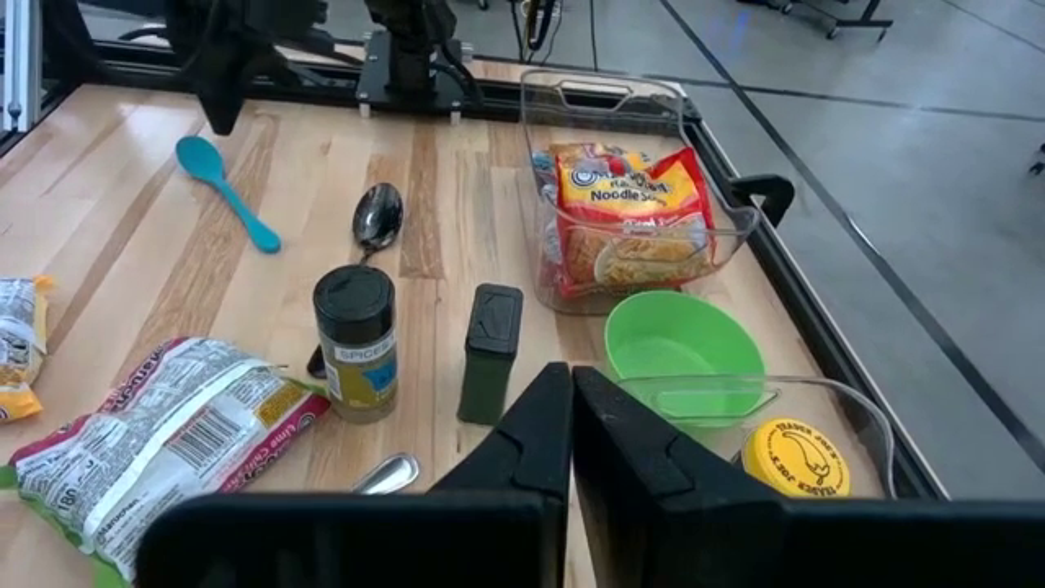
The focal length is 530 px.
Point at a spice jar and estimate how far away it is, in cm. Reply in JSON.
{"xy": [355, 342], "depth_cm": 29.5}
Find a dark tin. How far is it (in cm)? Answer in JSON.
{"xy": [489, 353], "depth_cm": 31.2}
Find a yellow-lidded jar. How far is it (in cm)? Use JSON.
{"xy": [797, 454], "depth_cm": 25.3}
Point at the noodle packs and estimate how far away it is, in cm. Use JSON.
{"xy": [629, 206], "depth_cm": 41.8}
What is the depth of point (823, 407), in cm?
42.5
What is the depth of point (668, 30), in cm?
373.8
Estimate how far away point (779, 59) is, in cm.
367.2
